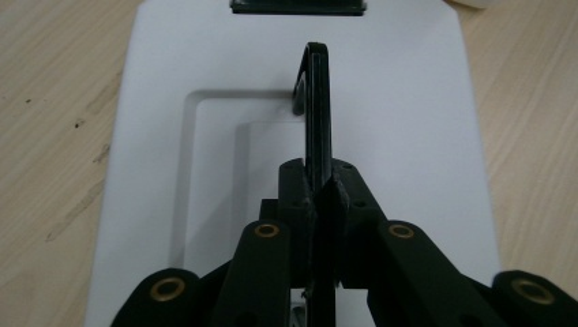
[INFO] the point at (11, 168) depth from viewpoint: 162 millimeters
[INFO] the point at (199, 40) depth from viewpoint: 151 millimeters
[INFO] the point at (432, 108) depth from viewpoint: 147 millimeters
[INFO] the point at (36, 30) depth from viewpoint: 182 millimeters
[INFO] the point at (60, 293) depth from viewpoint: 148 millimeters
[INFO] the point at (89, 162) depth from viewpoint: 163 millimeters
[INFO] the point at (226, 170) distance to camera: 142 millimeters
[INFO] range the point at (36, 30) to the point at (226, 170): 159 millimeters
